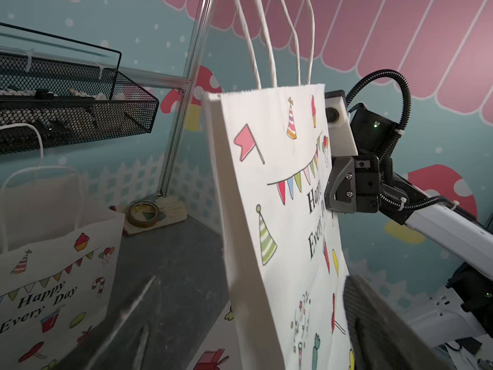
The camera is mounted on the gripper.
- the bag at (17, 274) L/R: left
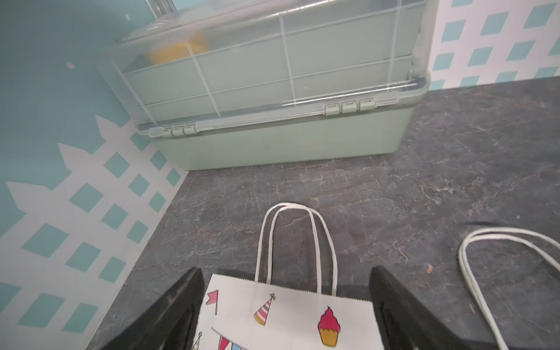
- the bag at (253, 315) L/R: left
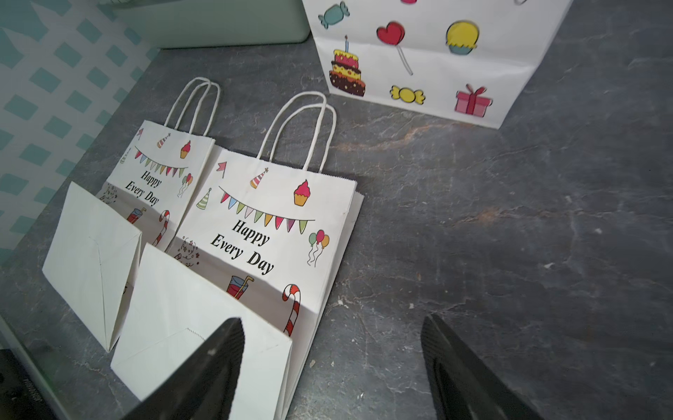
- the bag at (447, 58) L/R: right
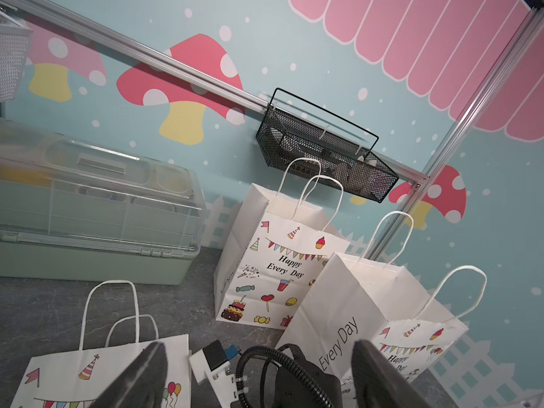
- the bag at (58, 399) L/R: left
